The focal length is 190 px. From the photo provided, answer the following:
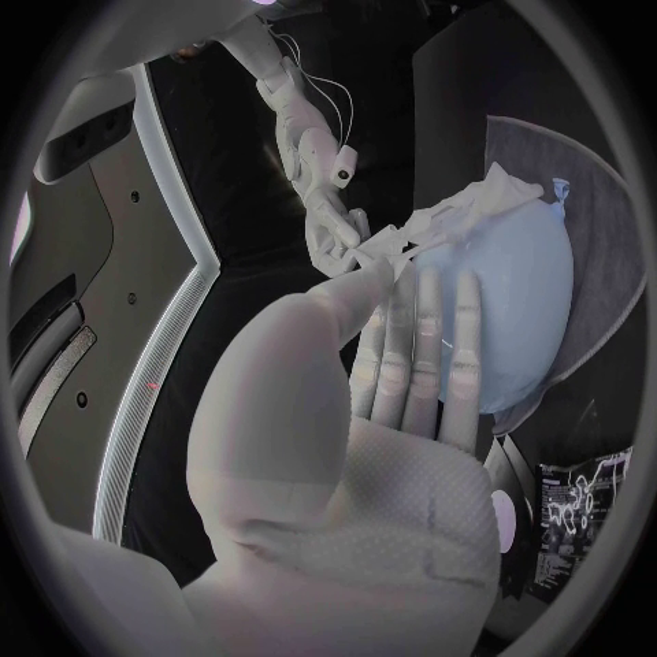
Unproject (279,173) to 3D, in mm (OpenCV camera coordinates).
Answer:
(-345, -840, 1040)

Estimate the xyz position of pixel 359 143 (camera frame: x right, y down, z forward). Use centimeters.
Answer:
(16.5, -88.4, 87.2)

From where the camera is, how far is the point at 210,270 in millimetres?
1531

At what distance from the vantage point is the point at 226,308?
4.374 feet

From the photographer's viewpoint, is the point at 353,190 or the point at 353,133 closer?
the point at 353,133

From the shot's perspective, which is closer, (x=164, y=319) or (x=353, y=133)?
(x=353, y=133)

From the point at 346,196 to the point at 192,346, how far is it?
1.459 metres

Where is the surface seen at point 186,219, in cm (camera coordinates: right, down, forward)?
(-122.6, -74.7, 117.3)

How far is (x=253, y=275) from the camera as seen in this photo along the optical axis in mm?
1455

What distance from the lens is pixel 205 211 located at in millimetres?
1264

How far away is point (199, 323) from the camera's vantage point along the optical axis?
1.324 metres

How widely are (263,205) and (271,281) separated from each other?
474 mm

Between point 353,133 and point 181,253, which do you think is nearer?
point 353,133

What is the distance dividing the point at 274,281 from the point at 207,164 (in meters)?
0.920

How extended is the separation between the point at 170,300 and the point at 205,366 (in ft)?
1.918

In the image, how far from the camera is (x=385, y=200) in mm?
1095

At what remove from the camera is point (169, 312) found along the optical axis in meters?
1.134

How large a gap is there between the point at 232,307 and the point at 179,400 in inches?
27.02

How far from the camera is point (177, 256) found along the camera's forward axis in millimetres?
1156

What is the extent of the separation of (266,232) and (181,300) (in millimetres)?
865

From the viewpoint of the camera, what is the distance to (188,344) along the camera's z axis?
123.0 centimetres
